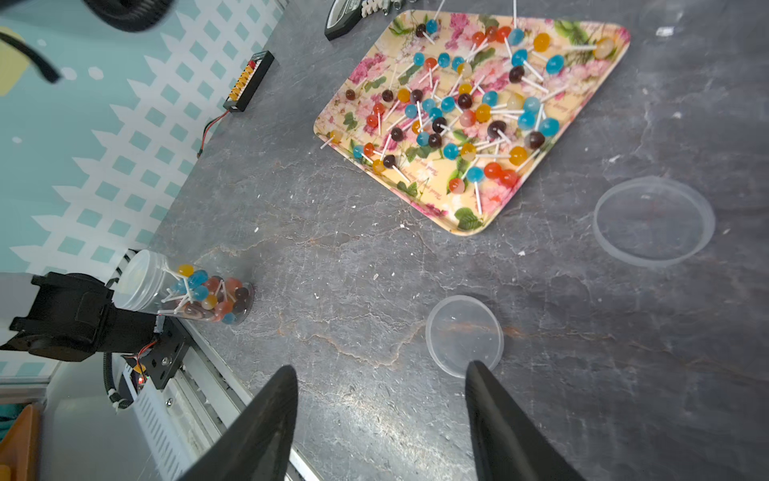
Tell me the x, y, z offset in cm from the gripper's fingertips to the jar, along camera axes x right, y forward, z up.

[-21.4, 17.6, 0.1]

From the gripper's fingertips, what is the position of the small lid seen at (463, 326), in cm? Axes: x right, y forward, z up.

[6.5, 11.3, -1.7]

